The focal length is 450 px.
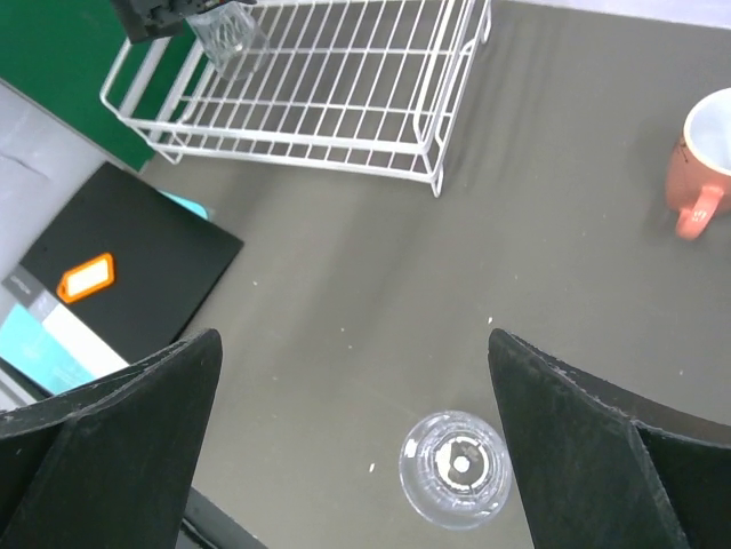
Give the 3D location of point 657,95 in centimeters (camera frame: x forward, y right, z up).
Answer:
(47.5, 31.3, 19.6)

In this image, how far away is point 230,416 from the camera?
19.43 inches

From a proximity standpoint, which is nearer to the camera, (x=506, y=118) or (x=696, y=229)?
(x=696, y=229)

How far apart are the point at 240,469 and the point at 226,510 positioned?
1.64 inches

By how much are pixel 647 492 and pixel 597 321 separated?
0.393 m

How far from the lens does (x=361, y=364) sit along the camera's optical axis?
47.1 centimetres

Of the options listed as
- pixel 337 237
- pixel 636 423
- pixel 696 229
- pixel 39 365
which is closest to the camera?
pixel 636 423

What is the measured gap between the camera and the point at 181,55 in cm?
62.9

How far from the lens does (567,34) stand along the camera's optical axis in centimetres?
53.1

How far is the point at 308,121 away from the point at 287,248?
0.585 feet

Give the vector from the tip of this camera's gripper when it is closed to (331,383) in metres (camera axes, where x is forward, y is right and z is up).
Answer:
(0.325, -0.032, -0.091)

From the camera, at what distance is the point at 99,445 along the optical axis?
0.079 metres

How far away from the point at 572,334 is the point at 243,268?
14.84 inches

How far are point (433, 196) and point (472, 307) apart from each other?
13.8 centimetres

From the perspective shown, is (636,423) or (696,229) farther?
(696,229)

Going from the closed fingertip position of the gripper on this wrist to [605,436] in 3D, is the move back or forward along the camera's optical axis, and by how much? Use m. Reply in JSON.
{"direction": "back", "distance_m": 0.070}

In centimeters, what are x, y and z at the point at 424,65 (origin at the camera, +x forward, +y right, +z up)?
(56.1, 7.4, 26.8)

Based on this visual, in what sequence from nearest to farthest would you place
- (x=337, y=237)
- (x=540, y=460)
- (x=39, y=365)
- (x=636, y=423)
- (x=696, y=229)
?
(x=636, y=423), (x=540, y=460), (x=696, y=229), (x=337, y=237), (x=39, y=365)

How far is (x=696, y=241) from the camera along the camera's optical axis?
0.417m

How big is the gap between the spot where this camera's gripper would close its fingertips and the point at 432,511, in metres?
0.325

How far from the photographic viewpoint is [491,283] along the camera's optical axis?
1.510ft

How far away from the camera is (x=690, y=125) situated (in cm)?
35.4

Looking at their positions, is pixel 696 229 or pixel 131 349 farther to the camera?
pixel 131 349

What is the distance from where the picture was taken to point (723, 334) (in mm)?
387

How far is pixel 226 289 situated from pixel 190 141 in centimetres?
25.5

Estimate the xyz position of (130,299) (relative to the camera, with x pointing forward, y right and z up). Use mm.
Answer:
(577, -304, -27)

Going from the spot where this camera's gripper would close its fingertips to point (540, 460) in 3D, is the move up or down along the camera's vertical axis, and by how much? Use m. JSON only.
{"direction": "down", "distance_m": 0.024}
